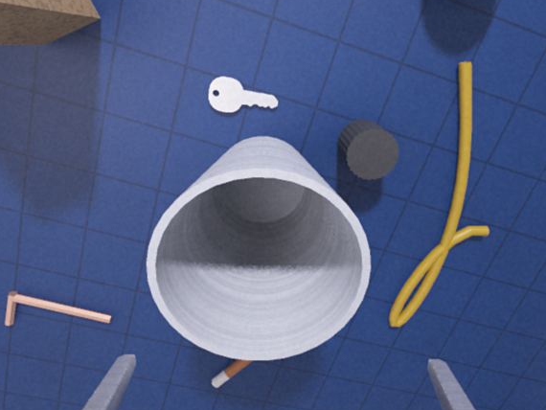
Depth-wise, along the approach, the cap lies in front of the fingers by 11.5 cm.
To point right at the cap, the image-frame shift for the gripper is up.
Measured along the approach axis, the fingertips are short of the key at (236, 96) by 13.6 cm.
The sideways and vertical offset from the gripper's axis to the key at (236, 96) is 2.7 cm left and 4.9 cm up.
